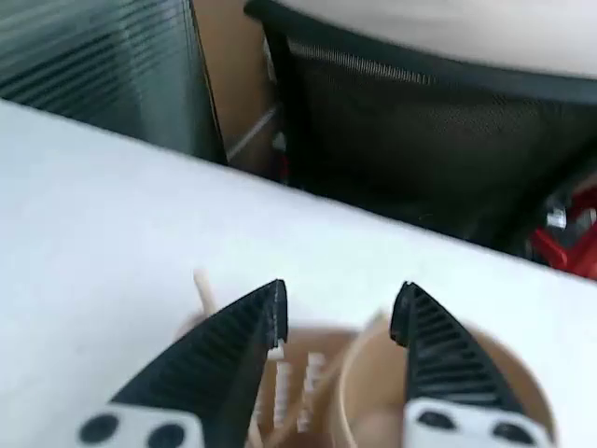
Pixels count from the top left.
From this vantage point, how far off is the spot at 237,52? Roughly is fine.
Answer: Approx. 1186 mm.
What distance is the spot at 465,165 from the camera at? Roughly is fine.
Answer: Approx. 592 mm.
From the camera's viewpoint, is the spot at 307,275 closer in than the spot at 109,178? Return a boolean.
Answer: True
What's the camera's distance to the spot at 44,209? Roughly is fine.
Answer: Approx. 450 mm.
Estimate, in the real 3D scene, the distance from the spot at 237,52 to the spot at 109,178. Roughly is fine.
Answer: Approx. 819 mm.
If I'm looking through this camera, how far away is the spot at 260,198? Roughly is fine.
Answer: Approx. 482 mm.
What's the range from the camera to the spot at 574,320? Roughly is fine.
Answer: Approx. 390 mm.
